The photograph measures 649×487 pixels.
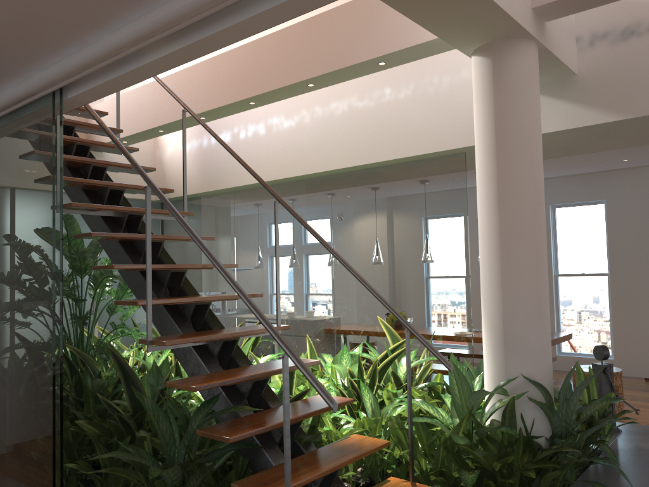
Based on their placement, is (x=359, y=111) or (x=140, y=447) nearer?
(x=140, y=447)

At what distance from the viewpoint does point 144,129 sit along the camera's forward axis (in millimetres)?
4812

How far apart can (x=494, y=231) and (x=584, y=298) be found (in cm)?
578

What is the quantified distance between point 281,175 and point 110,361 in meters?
2.00

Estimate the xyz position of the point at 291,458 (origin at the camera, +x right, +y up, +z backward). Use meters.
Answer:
(-0.14, -0.92, -2.41)

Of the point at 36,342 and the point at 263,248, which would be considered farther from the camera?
the point at 263,248

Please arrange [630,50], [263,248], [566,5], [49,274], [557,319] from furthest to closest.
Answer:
[557,319]
[263,248]
[630,50]
[566,5]
[49,274]

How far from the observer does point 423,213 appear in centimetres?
411

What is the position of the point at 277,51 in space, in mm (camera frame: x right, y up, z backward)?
(-321, 1306, -3817)

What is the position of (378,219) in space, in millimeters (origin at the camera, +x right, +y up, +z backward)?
(419, 184, -4351)

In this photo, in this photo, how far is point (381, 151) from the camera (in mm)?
4173

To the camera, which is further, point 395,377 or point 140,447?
point 395,377

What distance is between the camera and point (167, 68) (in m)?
2.20

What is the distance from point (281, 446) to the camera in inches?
98.3

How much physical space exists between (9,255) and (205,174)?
284 centimetres

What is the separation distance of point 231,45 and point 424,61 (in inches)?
84.1

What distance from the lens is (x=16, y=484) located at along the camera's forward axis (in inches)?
104

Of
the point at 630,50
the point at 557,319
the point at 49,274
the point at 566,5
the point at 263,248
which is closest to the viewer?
the point at 49,274

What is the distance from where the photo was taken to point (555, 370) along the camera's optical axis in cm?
792

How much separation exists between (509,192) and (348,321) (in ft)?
6.94

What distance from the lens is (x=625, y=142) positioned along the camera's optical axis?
373 centimetres

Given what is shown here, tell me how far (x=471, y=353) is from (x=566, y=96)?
1758 mm

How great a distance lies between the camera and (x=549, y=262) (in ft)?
26.3
